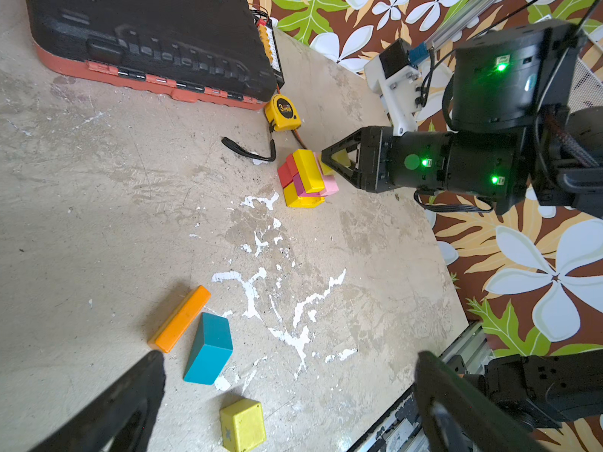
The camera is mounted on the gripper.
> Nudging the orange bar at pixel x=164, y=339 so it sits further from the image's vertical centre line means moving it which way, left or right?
left
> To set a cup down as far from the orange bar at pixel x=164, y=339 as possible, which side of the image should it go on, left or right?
right
